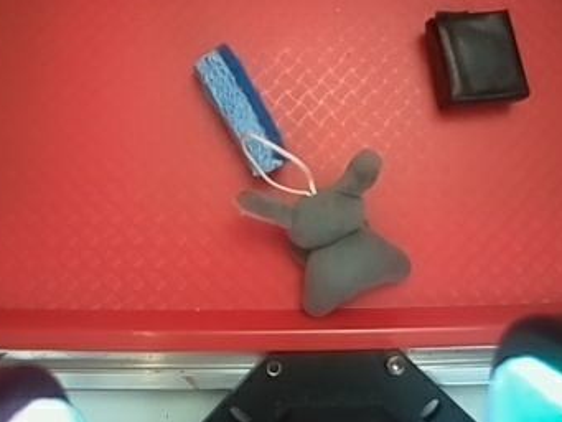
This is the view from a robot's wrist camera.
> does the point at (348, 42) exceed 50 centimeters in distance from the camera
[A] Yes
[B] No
B
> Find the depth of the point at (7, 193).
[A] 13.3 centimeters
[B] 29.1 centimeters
B
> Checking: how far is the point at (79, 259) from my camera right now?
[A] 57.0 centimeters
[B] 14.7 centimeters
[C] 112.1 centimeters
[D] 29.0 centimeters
D
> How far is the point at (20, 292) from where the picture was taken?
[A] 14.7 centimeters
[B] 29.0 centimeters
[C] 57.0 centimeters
B
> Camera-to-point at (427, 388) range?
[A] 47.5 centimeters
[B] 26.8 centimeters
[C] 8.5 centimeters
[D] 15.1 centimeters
B
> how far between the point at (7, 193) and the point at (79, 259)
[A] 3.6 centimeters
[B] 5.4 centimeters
B
